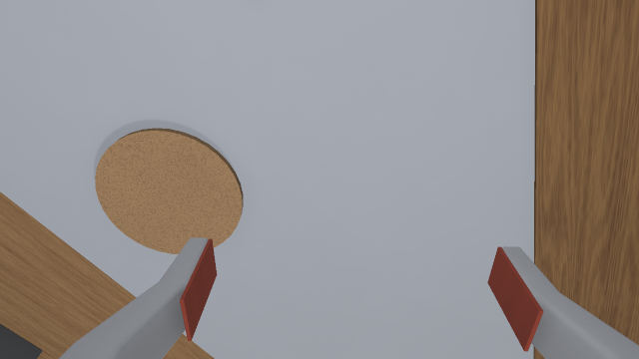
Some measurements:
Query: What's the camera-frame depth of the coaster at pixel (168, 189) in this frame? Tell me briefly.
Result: Close to 9.2 inches.
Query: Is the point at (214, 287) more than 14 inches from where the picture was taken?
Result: no
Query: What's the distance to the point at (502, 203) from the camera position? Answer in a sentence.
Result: It's about 9.6 inches away.
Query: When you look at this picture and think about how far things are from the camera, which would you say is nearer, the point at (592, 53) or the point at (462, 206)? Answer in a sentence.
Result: The point at (592, 53) is nearer the lens.
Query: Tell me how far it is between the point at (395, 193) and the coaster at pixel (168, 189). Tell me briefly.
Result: Estimated: 5.6 inches.
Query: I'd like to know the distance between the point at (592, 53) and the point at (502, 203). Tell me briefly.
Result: 3.8 inches or so.
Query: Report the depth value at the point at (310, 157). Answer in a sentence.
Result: The camera is 9.0 inches from the point at (310, 157).
